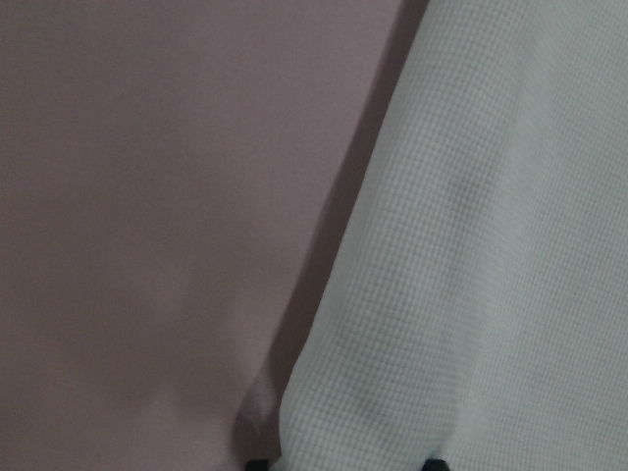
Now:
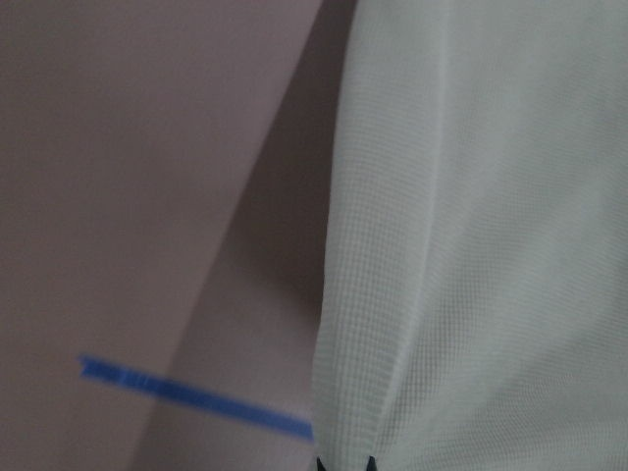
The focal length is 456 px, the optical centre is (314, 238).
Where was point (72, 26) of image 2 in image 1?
out of view
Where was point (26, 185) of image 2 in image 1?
out of view
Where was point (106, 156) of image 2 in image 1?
out of view
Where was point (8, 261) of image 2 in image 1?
out of view
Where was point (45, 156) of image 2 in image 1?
out of view
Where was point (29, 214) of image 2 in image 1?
out of view
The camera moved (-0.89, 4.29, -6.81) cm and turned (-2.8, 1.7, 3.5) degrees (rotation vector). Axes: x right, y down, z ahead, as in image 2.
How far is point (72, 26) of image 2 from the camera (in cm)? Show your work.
Match in image 1: out of view, so can't triangulate
Depth by eye ≈ 19.5 cm
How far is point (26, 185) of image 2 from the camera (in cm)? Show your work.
Match in image 1: out of view, so can't triangulate
Depth by eye ≈ 19.6 cm
